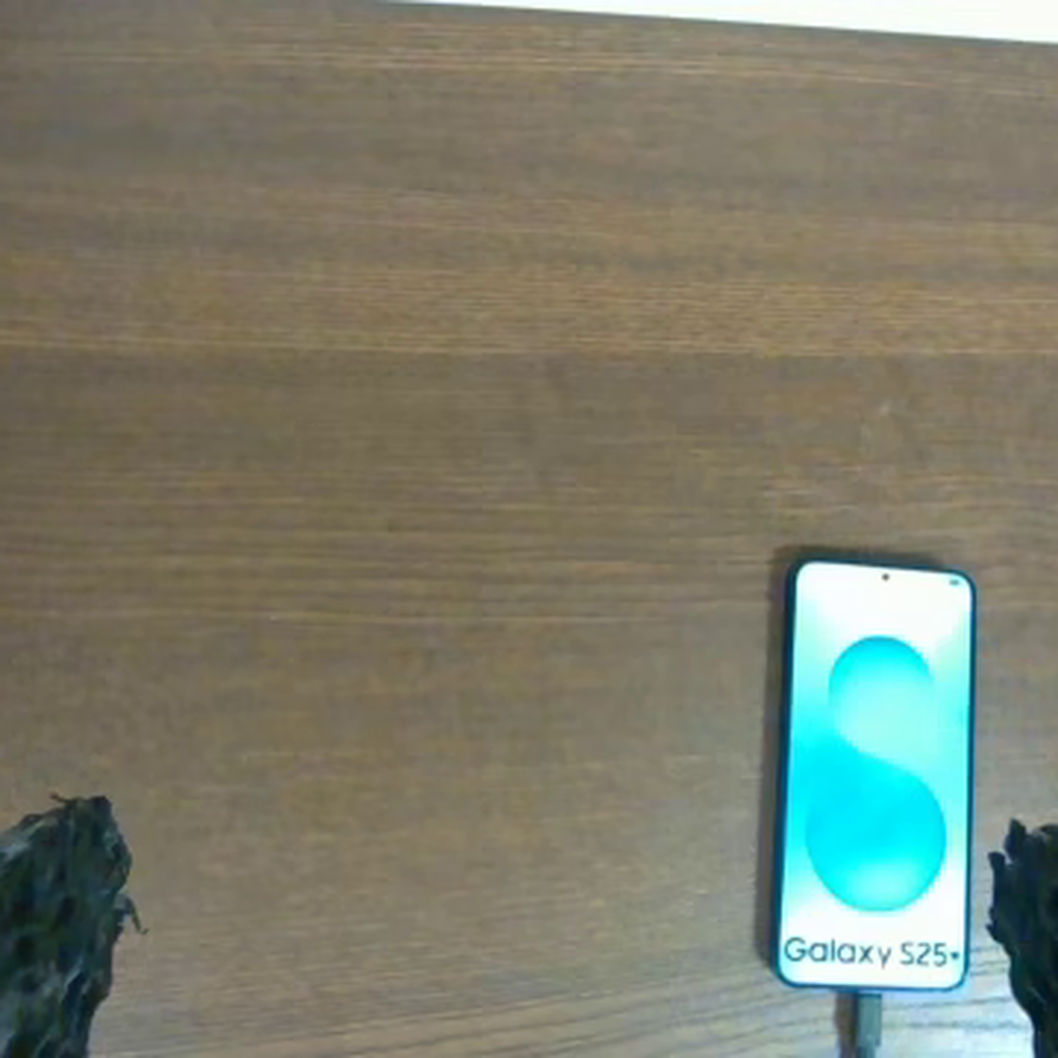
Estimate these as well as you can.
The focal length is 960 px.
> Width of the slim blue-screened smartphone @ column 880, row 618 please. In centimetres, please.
7.5 centimetres or so.
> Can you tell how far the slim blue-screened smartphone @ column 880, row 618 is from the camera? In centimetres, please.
Approximately 37.1 centimetres.
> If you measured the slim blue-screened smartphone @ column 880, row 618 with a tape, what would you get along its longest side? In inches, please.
I make the slim blue-screened smartphone @ column 880, row 618 about 6.2 inches.
